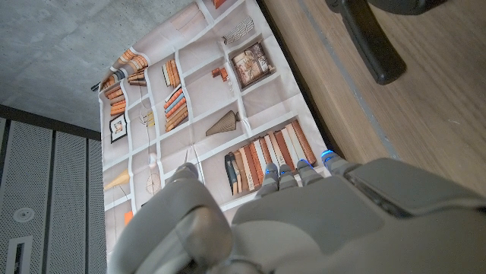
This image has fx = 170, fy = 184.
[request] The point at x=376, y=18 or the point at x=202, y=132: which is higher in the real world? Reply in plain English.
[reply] Of the point at x=376, y=18 and the point at x=202, y=132, the point at x=202, y=132 is higher.
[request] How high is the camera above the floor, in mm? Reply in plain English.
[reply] The lens's height over the floor is 132 mm.
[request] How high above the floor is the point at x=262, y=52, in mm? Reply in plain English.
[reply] The point at x=262, y=52 is 81 mm above the floor.
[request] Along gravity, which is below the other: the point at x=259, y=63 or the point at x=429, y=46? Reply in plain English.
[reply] Of the point at x=259, y=63 and the point at x=429, y=46, the point at x=429, y=46 is lower.
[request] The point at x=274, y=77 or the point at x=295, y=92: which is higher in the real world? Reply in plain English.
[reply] Of the point at x=274, y=77 and the point at x=295, y=92, the point at x=274, y=77 is higher.
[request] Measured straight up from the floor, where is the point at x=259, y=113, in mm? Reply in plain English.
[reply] Measured up from the floor, the point at x=259, y=113 is at 164 mm.
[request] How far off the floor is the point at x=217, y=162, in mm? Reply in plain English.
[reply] Measured up from the floor, the point at x=217, y=162 is at 344 mm.
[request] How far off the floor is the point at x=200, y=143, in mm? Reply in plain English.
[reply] The point at x=200, y=143 is 389 mm above the floor.
